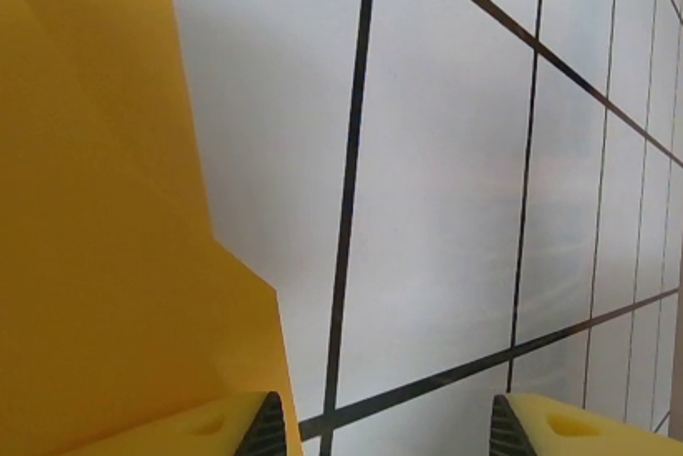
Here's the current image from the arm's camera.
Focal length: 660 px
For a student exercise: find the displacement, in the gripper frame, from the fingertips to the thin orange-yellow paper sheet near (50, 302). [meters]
left 0.038 meters, up 0.027 meters and back 0.009 meters

